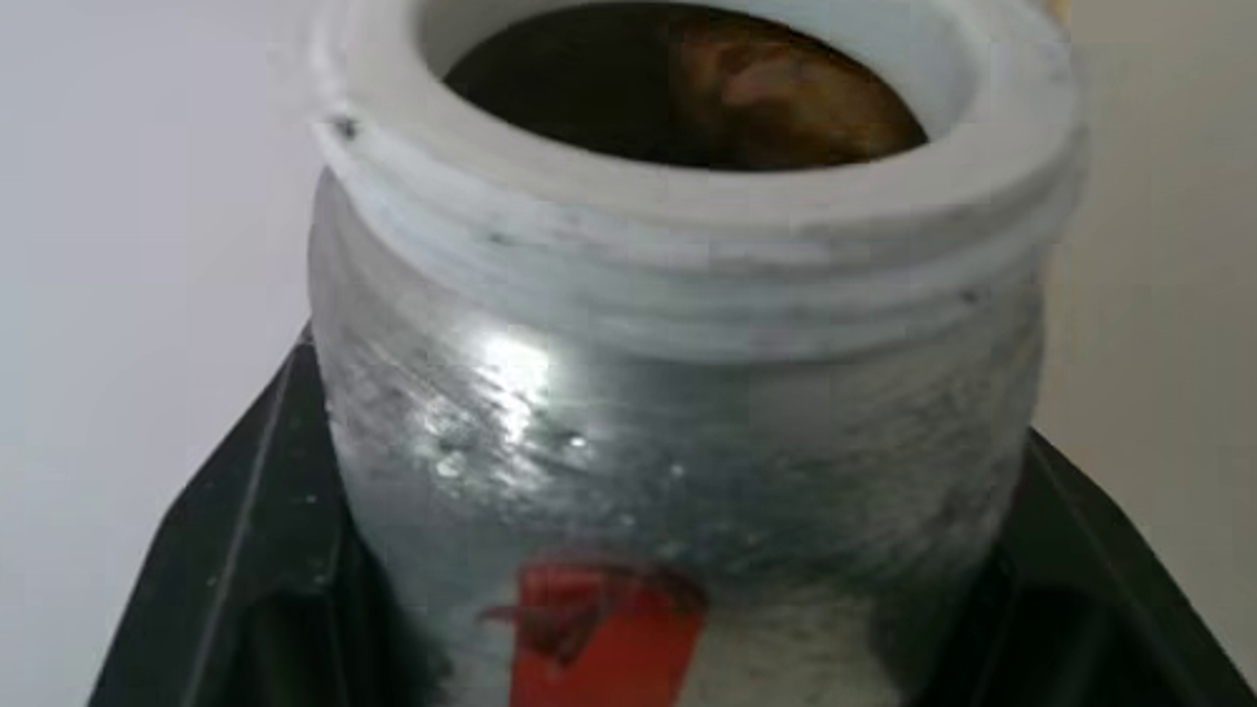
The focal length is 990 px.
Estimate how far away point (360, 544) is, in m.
0.06
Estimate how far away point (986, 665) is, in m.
0.06
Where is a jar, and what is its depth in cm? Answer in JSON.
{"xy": [677, 431], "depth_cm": 5.2}
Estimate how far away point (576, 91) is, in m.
0.07
